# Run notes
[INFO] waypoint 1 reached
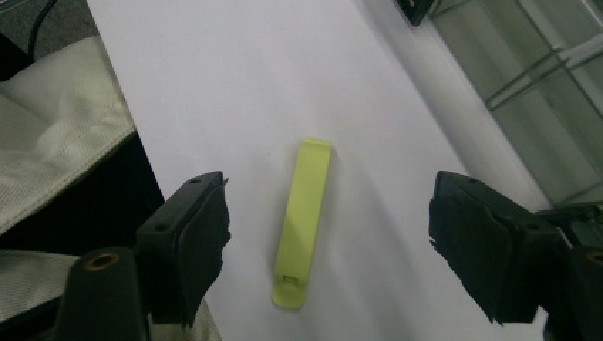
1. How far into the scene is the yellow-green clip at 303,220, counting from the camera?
Depth: 11.7 centimetres.
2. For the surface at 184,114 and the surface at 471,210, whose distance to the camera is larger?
I'd go with the surface at 184,114.
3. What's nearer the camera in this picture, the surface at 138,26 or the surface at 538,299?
It's the surface at 538,299.
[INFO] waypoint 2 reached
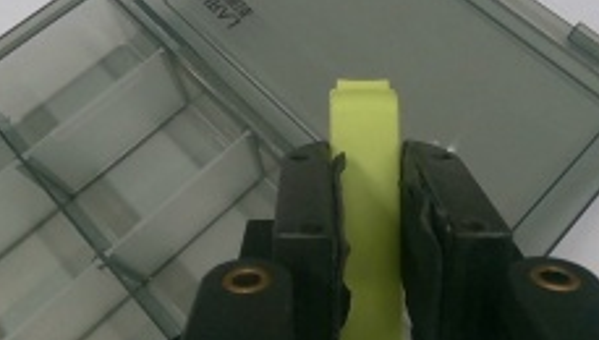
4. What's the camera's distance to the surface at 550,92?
Roughly 23.4 centimetres.
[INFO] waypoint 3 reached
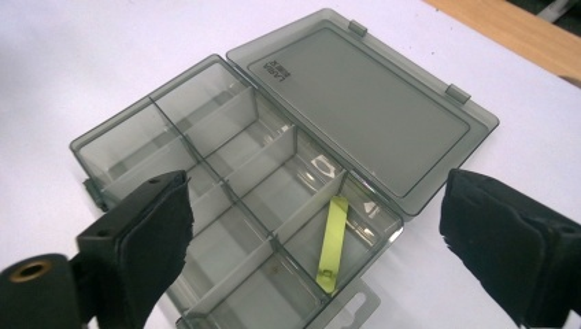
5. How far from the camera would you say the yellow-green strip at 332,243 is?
Somewhere near 20.1 centimetres.
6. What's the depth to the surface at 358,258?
About 20.7 centimetres.
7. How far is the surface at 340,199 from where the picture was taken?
That's 21.8 centimetres.
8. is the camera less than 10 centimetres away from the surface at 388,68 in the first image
no
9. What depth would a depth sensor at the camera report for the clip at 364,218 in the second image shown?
Its depth is about 9.2 centimetres.
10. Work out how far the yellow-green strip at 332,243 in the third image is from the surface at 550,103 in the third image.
~23.6 centimetres
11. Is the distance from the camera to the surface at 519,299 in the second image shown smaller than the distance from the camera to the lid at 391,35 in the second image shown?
yes
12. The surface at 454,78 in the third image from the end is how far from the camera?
Maybe 13.4 centimetres.
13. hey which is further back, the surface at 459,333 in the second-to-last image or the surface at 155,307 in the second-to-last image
The surface at 155,307 in the second-to-last image is more distant.
